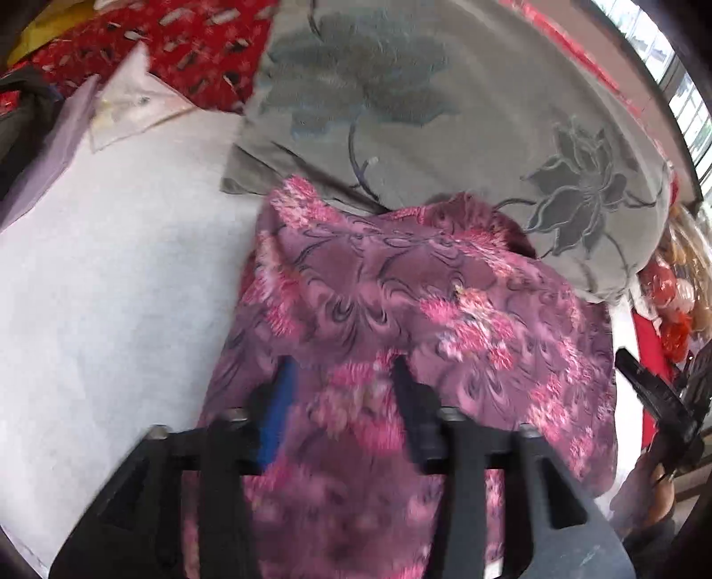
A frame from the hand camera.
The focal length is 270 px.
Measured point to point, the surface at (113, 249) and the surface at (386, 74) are 0.259 m apart.
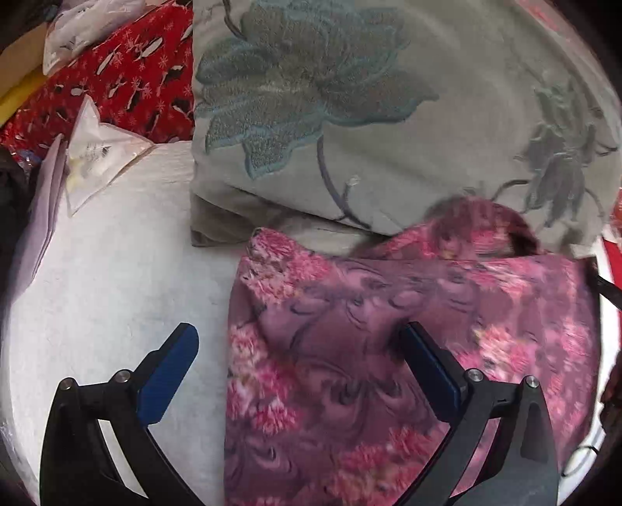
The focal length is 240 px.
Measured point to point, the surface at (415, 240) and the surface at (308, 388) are 0.108 m apart.
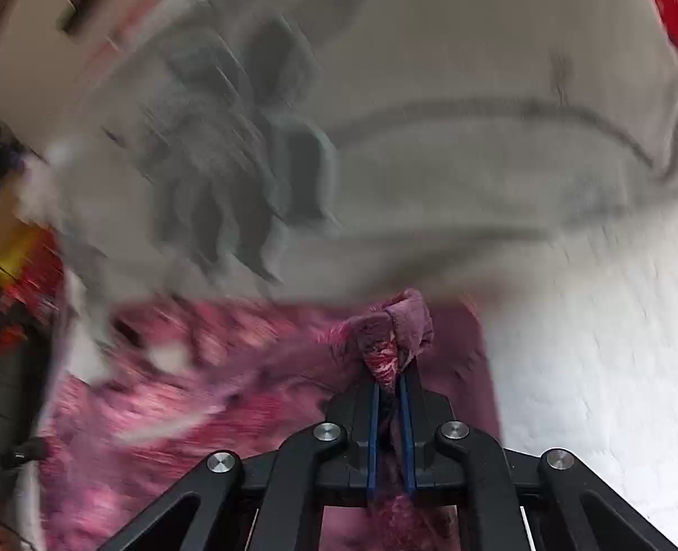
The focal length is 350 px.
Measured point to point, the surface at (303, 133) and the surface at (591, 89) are 0.145 m apart.
